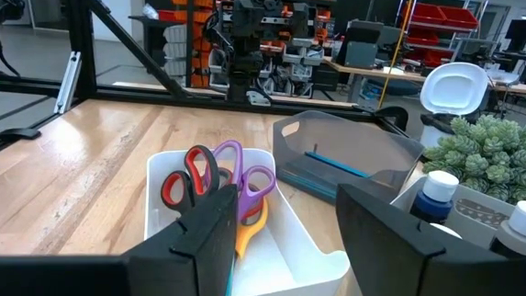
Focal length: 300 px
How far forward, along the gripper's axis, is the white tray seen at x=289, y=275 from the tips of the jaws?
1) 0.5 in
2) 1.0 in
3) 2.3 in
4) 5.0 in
4)
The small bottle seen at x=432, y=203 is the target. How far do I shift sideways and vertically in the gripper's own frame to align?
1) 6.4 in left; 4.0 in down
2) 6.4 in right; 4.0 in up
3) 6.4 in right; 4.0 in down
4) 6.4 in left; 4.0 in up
3)
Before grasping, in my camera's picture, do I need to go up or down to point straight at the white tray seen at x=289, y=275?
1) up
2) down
2)
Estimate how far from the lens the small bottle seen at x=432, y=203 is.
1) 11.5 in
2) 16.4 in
1)
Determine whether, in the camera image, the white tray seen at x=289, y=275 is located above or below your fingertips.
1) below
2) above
1)
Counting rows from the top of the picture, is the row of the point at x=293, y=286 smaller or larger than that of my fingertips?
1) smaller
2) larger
2)
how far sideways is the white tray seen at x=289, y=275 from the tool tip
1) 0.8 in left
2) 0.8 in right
2)
